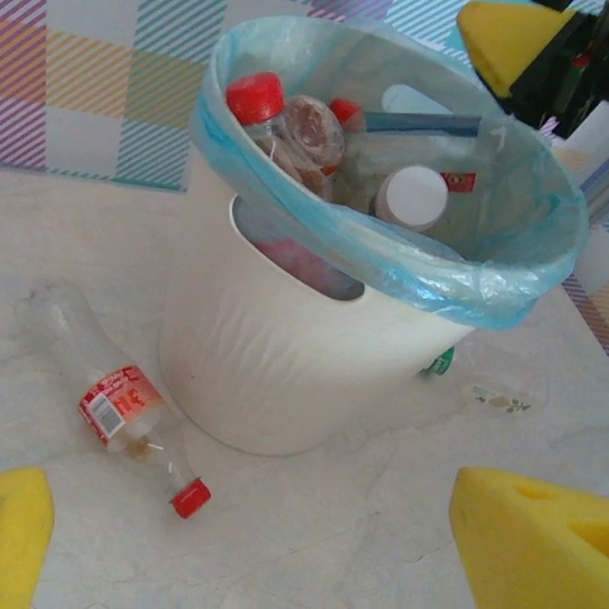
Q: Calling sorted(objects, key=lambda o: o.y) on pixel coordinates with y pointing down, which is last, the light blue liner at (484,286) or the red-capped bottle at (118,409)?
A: The red-capped bottle.
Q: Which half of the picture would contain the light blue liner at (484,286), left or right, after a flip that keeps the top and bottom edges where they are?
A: Left.
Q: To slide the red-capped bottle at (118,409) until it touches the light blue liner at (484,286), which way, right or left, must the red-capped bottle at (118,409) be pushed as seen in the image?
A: Right.
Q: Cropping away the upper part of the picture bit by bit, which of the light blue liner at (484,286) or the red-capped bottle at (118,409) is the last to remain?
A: The red-capped bottle.
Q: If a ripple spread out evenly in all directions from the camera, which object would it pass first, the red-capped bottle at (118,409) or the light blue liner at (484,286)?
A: The light blue liner.
